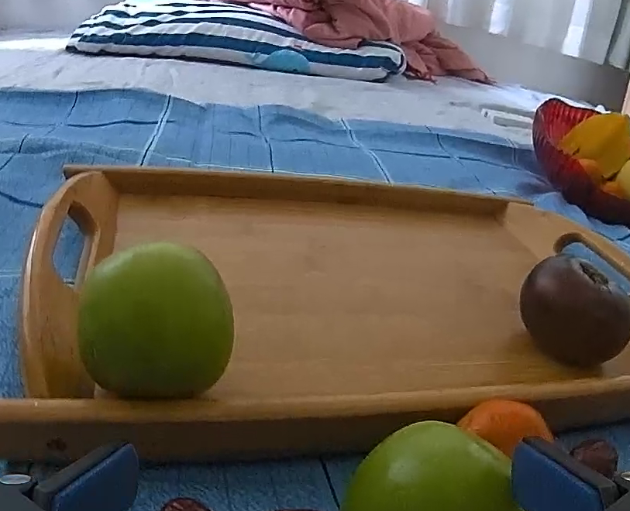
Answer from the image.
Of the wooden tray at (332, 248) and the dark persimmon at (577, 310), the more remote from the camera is the wooden tray.
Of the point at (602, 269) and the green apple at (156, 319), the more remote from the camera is the point at (602, 269).
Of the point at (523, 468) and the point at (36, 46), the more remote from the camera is the point at (36, 46).
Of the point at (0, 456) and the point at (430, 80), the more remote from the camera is the point at (430, 80).
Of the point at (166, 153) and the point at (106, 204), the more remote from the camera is the point at (166, 153).
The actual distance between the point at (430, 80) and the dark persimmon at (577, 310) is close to one hundred twenty-three centimetres.
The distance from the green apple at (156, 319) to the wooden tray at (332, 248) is nineteen centimetres.
